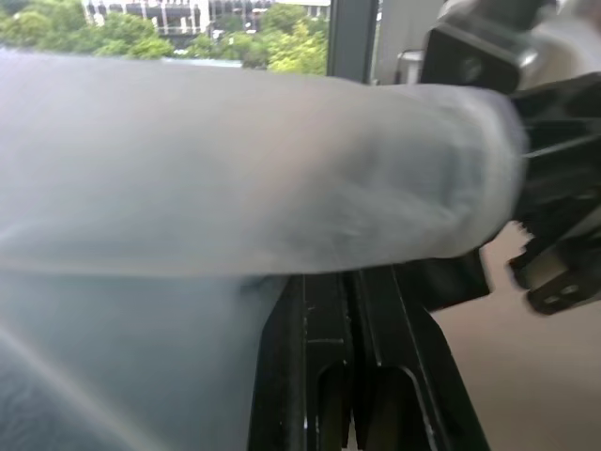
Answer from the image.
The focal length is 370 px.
[request] If you measured straight from pixel (194, 379) to pixel (274, 310) with a ruler, what would you get? A rough figure will do.
[reply] 24 millimetres
[request] What distance separates pixel (361, 290) from the camera? A rough figure will do.
[reply] 65 millimetres
[request] How far away from the viewer does pixel (470, 223) sit? A rough figure will do.
[reply] 74 millimetres
[request] please estimate depth for pixel (274, 310)
A rough figure will do.
[reply] 67 millimetres
